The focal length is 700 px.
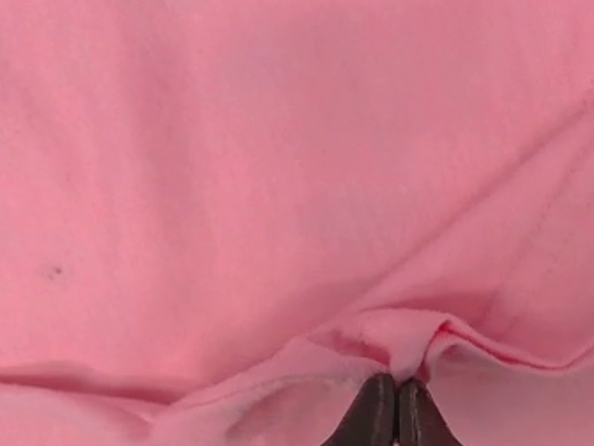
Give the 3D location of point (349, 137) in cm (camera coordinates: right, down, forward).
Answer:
(1.1, -1.8, 15.2)

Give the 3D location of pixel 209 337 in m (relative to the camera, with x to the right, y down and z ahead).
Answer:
(-0.021, 0.028, 0.171)

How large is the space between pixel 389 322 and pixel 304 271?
0.080ft

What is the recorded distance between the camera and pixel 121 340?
17.7cm

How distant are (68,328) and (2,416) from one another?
0.112 ft

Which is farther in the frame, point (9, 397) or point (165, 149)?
point (9, 397)

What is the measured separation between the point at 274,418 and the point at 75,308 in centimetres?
5.6

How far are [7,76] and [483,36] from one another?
10.4cm

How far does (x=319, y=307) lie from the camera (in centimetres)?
16.3

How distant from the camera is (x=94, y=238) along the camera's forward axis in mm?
171

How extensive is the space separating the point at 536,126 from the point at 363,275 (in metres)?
0.050

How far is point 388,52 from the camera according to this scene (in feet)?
0.482

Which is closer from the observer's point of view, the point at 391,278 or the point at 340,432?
the point at 340,432

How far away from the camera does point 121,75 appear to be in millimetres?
161

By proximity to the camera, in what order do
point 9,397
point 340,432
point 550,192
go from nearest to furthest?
1. point 340,432
2. point 550,192
3. point 9,397

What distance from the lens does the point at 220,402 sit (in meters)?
0.162

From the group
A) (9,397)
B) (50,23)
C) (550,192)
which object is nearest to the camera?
(550,192)

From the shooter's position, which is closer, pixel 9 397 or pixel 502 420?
pixel 502 420

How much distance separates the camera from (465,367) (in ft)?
0.509

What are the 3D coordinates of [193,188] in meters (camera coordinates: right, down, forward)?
(-0.022, -0.007, 0.162)

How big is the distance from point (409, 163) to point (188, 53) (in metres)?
0.052

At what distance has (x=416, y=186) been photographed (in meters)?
0.151

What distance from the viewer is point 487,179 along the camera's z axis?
0.147m
